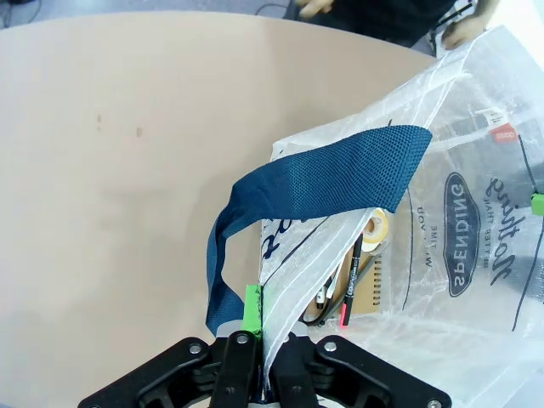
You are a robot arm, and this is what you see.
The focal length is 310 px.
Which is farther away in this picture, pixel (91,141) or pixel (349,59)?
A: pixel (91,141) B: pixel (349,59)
B: pixel (349,59)
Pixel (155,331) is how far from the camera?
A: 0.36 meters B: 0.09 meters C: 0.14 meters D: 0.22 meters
A: 0.36 meters
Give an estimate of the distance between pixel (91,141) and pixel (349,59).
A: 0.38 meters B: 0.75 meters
A: 0.38 meters
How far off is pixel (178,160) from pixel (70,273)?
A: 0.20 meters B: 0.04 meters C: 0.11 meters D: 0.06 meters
A: 0.20 meters
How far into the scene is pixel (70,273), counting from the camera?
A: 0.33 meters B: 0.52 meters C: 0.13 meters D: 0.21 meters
A: 0.33 meters
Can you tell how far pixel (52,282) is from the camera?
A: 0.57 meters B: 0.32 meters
B: 0.32 meters
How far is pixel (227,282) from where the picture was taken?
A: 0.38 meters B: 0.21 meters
A: 0.38 meters
